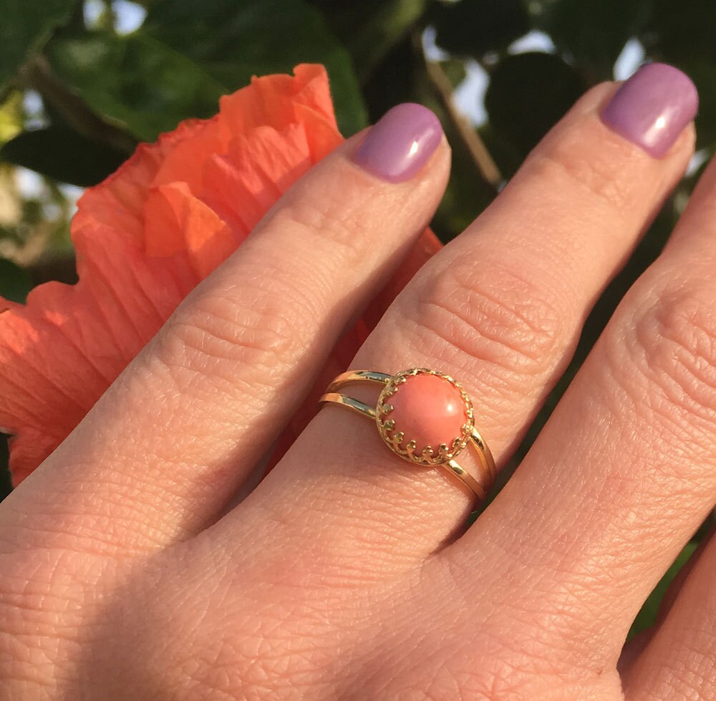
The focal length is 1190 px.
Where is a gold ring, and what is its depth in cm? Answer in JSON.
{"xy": [422, 420], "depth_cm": 11.7}
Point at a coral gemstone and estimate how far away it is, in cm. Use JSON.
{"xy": [428, 411], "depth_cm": 11.7}
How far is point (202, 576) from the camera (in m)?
0.12
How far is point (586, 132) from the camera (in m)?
0.14
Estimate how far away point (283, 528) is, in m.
0.12
